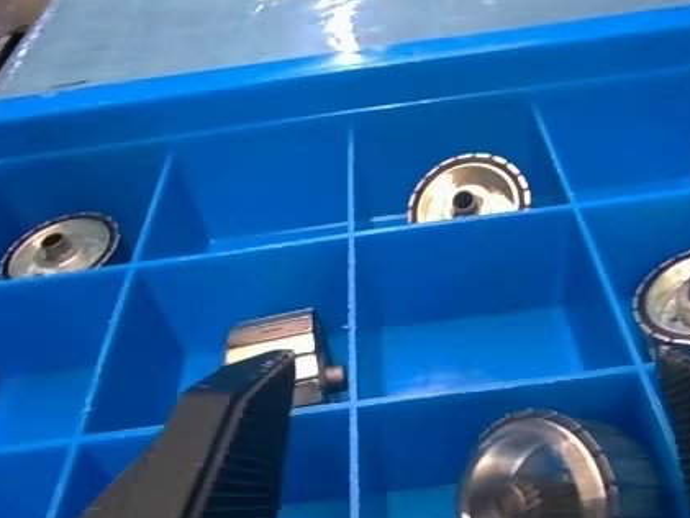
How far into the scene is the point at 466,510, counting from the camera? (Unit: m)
Approximately 0.117 metres.
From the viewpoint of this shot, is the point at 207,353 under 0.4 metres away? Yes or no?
Yes.
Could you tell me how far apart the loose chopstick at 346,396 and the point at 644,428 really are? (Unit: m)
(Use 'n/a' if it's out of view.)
n/a
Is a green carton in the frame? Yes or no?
No.
